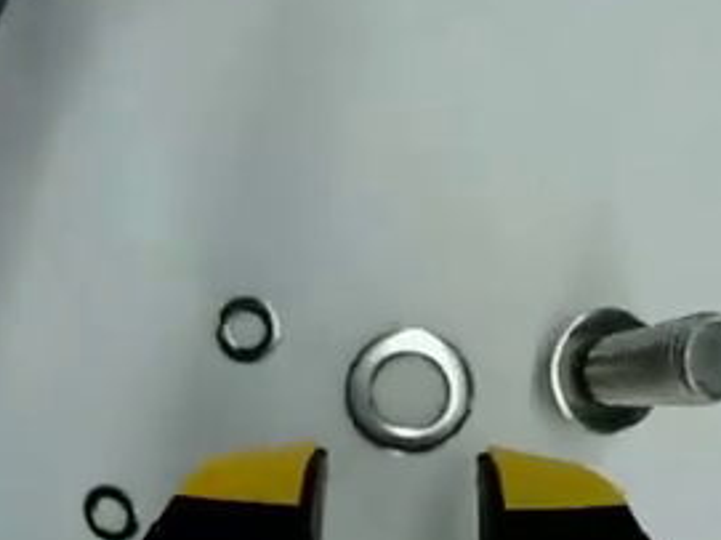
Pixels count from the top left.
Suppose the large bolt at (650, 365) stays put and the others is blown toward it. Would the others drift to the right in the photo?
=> Yes
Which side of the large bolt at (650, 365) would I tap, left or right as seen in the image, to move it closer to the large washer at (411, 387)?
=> Right
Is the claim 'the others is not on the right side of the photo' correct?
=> Yes
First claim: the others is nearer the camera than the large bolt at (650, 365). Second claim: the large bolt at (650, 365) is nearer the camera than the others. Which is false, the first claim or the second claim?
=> The first claim
